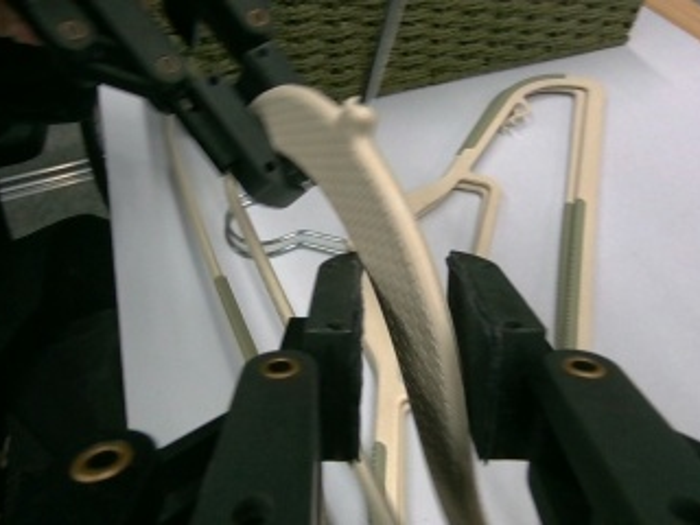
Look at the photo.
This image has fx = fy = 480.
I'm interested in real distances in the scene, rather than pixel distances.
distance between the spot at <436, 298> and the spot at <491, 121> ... 0.281 m
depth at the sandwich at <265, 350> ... not in frame
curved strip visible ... yes
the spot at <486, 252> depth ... 0.266 m
